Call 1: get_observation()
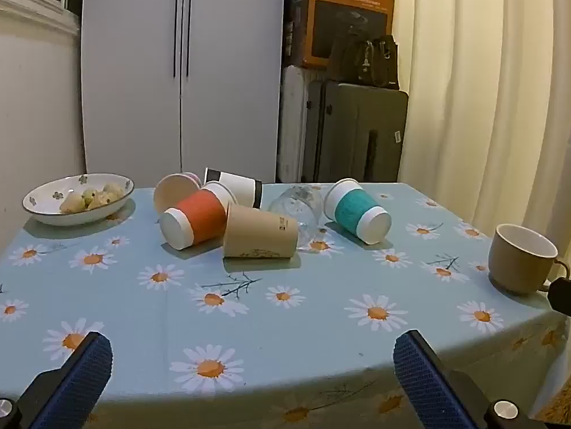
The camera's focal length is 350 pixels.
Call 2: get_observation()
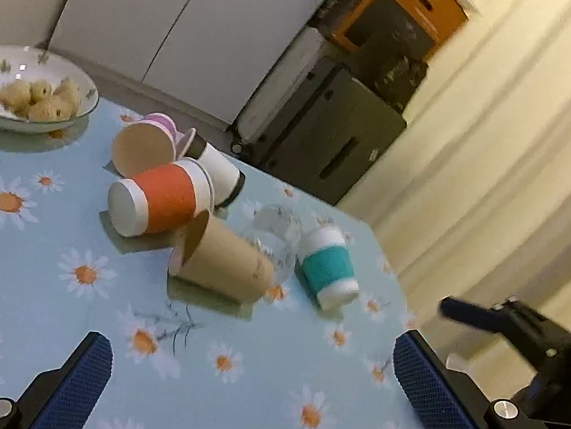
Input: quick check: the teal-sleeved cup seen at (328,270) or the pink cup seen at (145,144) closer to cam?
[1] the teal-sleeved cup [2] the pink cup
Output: [2]
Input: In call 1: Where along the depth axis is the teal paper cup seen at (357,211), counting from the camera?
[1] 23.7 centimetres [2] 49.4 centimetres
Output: [2]
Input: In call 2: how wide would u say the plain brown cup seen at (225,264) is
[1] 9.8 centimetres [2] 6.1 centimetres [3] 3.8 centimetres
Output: [2]
